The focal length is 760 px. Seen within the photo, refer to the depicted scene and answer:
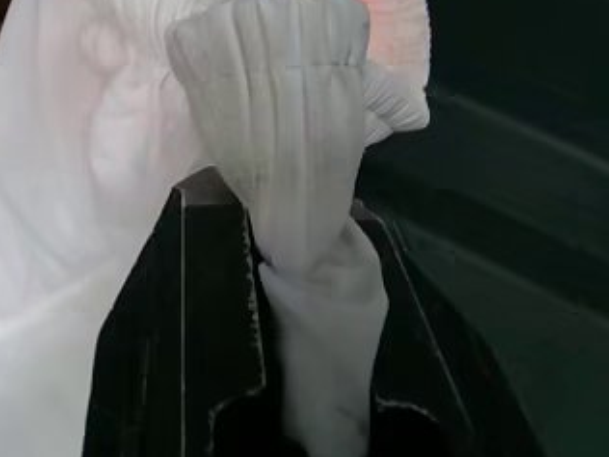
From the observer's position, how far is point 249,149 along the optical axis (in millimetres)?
70

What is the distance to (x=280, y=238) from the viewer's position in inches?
2.77

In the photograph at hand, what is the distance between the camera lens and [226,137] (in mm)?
71

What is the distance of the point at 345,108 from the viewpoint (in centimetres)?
6.9

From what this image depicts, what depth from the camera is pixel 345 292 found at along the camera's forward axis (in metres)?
0.068

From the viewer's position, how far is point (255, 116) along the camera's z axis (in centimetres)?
6.9

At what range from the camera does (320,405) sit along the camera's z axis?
6.7cm

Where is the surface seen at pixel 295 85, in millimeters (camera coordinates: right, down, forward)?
(-1, -13, 68)

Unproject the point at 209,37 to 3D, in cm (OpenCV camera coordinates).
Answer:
(-0.9, -1.8, 7.0)

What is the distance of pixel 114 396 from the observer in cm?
6.1

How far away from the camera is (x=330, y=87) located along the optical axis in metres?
0.069
